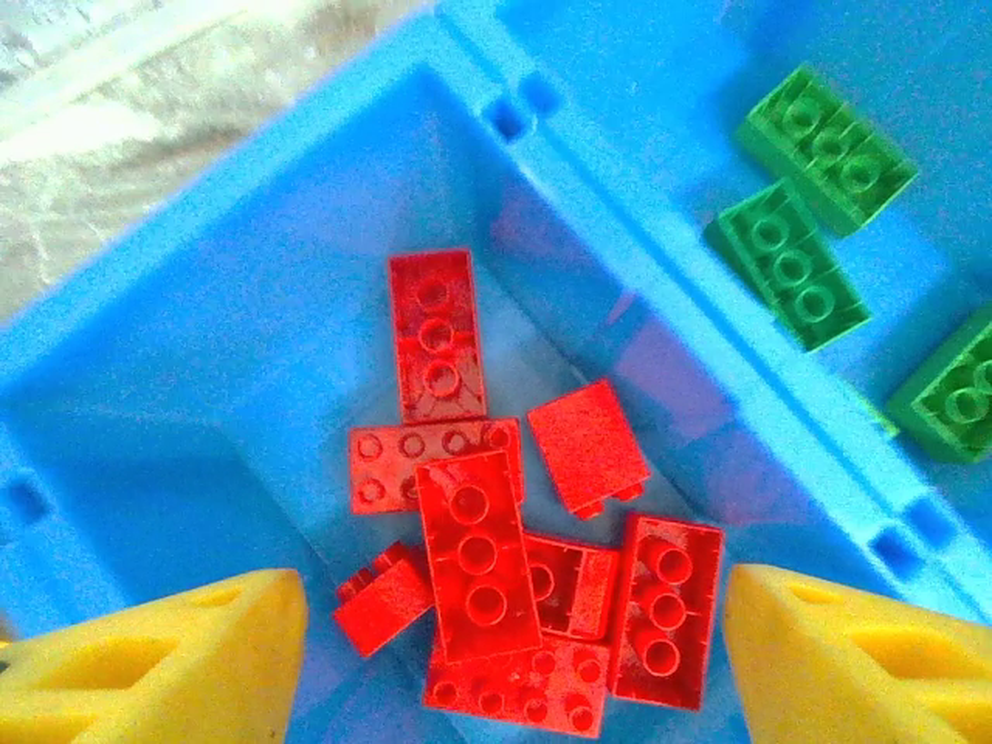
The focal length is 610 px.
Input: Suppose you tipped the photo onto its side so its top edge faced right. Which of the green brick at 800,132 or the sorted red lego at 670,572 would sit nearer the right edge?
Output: the green brick
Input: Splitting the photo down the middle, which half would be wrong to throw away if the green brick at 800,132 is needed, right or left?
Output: right
